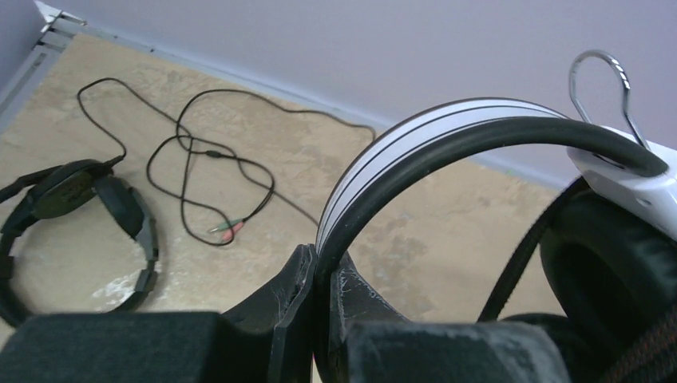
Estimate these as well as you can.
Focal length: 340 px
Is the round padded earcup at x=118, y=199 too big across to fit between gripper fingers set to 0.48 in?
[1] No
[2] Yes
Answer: 2
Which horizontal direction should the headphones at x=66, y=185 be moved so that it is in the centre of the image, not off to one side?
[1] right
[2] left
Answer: 1
